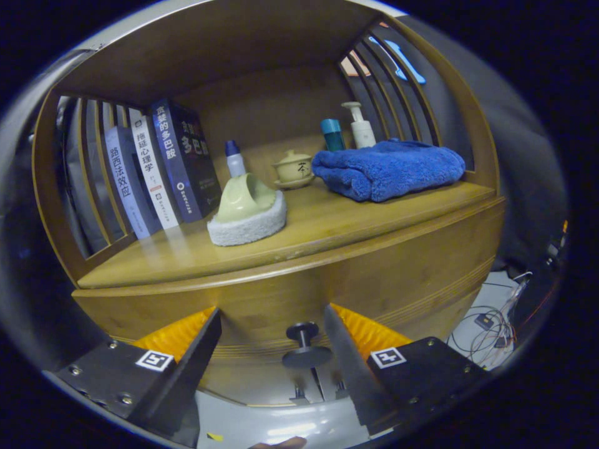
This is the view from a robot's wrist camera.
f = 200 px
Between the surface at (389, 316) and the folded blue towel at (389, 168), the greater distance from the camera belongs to the folded blue towel at (389, 168).
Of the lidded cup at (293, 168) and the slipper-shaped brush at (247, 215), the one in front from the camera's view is the slipper-shaped brush.
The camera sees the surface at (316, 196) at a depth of 278 mm.
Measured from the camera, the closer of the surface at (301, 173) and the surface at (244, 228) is the surface at (244, 228).
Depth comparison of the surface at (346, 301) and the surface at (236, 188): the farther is the surface at (236, 188).
